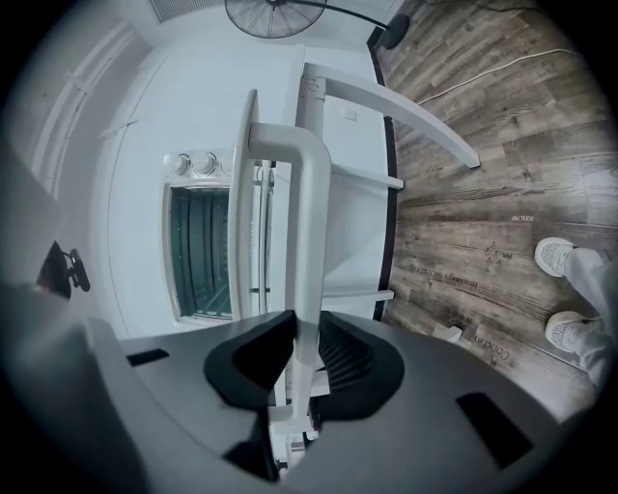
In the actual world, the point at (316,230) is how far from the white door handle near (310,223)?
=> 5 millimetres
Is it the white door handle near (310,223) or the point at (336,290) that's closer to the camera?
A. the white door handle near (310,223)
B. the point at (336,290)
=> A. the white door handle near (310,223)
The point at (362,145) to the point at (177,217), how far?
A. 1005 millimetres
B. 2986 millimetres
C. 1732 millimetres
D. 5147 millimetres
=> A. 1005 millimetres
